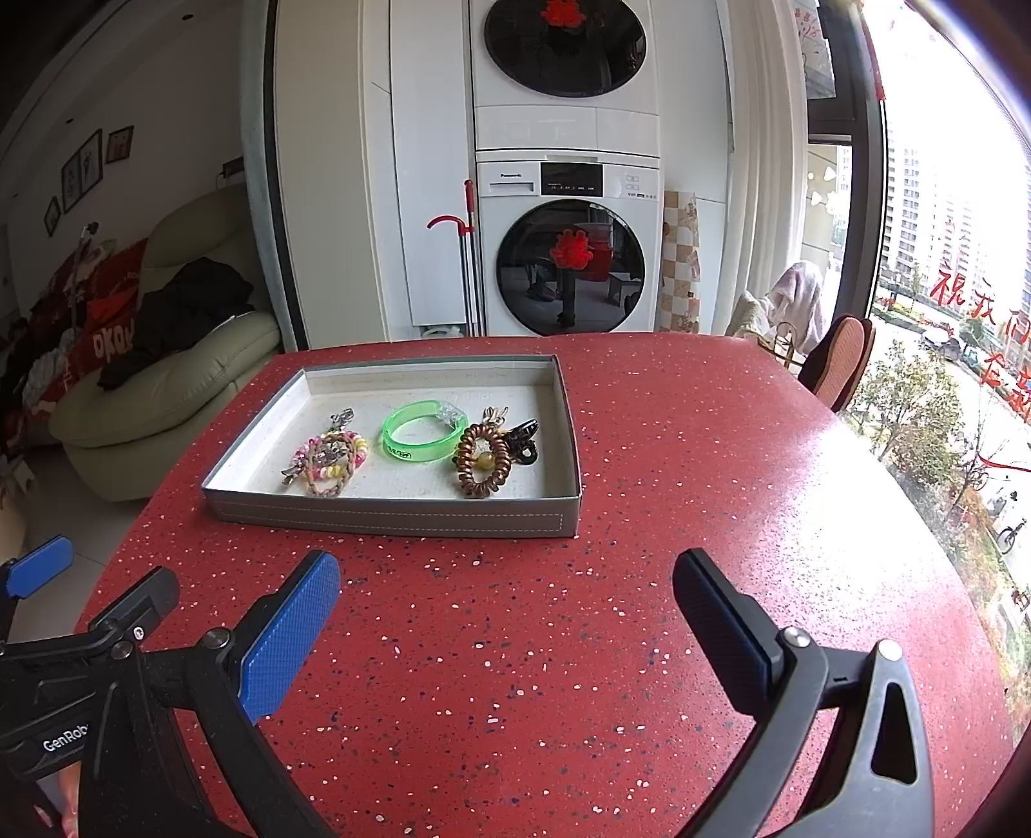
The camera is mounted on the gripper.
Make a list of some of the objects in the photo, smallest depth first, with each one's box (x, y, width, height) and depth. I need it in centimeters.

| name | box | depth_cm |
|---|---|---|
| gray shallow box | [202, 355, 380, 183] | 28.2 |
| brown coil hair tie | [454, 424, 58, 74] | 28.6 |
| black hair clip | [502, 419, 37, 46] | 30.3 |
| colorful beaded bracelet | [282, 409, 87, 88] | 31.8 |
| green bracelet | [382, 400, 86, 62] | 34.8 |
| white washing machine | [477, 153, 185, 183] | 114.6 |
| red flower decoration | [550, 229, 43, 41] | 115.4 |

